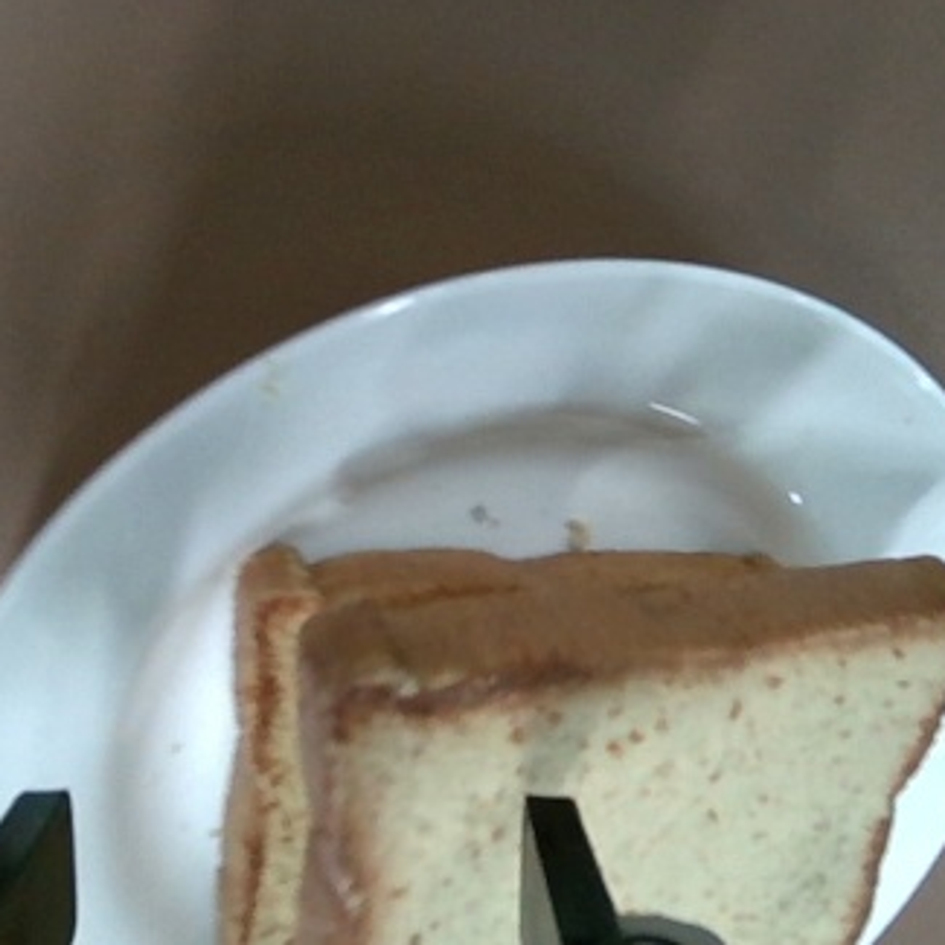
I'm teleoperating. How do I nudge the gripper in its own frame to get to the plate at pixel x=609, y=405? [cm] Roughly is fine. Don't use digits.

five centimetres right / six centimetres up / four centimetres forward

